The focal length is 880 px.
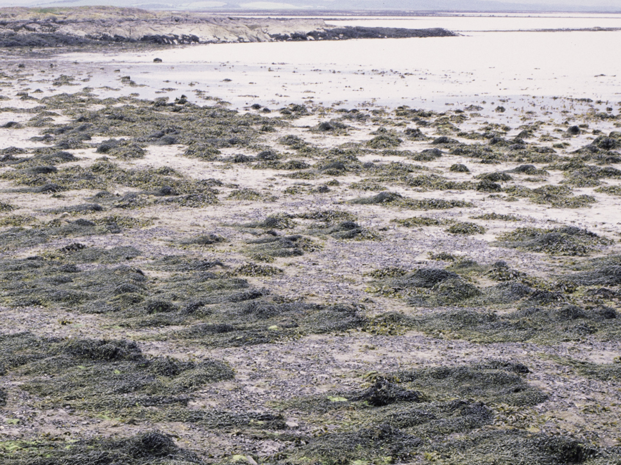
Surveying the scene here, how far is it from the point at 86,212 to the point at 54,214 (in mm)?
587

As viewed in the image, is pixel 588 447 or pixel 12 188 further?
pixel 12 188

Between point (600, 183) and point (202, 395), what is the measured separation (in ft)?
45.1

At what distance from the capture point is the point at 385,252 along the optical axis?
1391 centimetres

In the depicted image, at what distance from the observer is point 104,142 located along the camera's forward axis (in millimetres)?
23852

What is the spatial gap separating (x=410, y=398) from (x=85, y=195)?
11.3 meters

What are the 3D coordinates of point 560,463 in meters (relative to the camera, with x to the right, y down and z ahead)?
(1.89, 1.78, 7.01)

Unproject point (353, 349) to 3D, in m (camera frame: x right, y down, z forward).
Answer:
(0.45, 1.26, 9.52)

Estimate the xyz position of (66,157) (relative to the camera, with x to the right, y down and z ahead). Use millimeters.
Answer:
(-6092, -1913, 21518)

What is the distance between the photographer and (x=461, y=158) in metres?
22.8

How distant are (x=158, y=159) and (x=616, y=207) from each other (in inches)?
415

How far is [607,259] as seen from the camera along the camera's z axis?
13.6 meters

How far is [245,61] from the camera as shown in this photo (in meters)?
63.3

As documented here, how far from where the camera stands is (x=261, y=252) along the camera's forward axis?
44.8 ft

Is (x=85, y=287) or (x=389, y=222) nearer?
(x=85, y=287)

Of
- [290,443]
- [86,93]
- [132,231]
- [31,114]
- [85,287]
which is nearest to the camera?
[290,443]

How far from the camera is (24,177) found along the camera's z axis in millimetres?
19061

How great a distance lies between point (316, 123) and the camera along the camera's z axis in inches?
1142

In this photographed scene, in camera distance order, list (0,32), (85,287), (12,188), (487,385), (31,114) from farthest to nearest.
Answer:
(0,32)
(31,114)
(12,188)
(85,287)
(487,385)

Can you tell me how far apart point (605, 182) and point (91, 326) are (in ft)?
43.8

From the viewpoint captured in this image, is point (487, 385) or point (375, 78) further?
point (375, 78)

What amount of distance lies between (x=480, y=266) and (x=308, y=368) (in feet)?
16.2

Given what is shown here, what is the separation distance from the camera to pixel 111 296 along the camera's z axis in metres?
11.0
